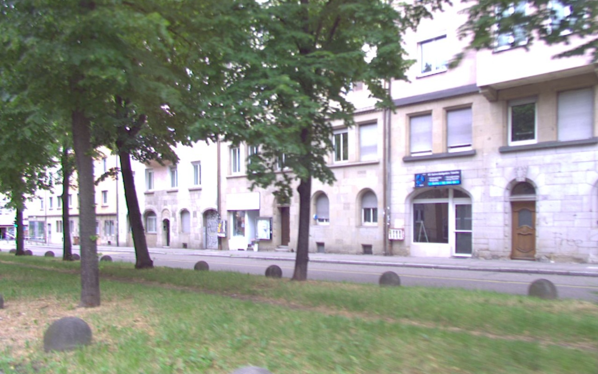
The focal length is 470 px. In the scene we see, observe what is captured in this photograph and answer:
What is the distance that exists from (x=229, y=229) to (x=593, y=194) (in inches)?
823

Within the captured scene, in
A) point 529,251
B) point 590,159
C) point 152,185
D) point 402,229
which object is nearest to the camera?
point 590,159

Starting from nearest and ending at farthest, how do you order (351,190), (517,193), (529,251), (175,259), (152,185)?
(529,251), (517,193), (351,190), (175,259), (152,185)

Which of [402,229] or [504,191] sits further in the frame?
[402,229]

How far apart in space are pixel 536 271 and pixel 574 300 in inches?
281

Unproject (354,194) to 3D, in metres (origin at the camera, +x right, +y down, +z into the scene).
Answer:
(2.74, 0.36, 22.72)

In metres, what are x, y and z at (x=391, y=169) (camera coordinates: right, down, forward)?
(4.24, -0.79, 21.14)

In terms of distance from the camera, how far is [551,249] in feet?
53.0

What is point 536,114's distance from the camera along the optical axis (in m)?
17.1

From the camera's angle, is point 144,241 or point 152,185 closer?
point 144,241

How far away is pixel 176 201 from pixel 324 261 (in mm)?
17566

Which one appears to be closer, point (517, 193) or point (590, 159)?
point (590, 159)

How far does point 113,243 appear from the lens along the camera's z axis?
42.9 m

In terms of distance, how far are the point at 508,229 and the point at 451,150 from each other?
4047mm

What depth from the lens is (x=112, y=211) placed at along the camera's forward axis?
1709 inches

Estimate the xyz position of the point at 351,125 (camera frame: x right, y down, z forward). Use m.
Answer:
(1.10, -1.21, 9.62)

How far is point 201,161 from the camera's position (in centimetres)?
3254

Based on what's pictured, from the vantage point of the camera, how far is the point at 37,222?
6159 cm

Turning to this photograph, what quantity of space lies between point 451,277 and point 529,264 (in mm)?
4271

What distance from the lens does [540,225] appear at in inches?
649

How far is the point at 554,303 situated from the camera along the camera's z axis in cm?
643

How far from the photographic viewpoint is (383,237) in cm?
2114

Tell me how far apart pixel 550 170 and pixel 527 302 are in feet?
37.5
